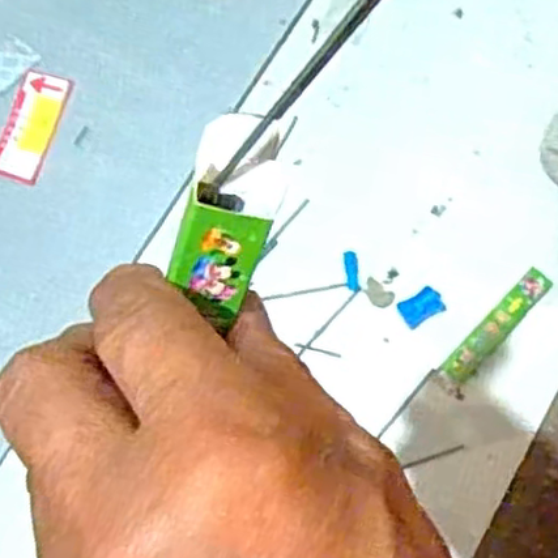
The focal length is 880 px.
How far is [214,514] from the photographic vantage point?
0.481 feet

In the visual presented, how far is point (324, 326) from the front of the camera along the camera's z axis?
62.6 centimetres

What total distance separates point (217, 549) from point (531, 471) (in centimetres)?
48.3

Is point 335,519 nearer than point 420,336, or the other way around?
point 335,519

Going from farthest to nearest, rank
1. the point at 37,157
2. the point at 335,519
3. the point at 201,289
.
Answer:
the point at 37,157, the point at 201,289, the point at 335,519

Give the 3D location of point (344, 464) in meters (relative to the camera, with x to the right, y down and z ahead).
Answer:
(0.012, 0.035, 0.165)

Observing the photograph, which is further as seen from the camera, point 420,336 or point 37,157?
point 37,157

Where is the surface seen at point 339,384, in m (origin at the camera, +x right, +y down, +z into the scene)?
(0.042, 0.074, 0.611)

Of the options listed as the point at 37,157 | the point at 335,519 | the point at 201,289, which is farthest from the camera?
the point at 37,157

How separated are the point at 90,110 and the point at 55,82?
1.32 inches

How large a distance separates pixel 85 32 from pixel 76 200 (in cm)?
14.0

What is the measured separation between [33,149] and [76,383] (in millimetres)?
542

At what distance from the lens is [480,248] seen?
62.8 centimetres

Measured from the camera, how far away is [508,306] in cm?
60.5

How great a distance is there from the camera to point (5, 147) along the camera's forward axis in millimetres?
680

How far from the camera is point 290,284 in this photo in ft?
2.087

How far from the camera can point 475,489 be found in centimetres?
58.0

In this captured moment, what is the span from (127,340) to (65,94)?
564 mm

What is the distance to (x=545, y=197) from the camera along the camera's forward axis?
0.630 metres

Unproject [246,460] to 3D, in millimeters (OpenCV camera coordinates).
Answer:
(-6, 31, 151)

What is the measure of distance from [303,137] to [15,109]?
0.731ft

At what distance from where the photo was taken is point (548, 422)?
0.595m

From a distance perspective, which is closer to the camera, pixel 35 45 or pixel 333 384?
pixel 333 384
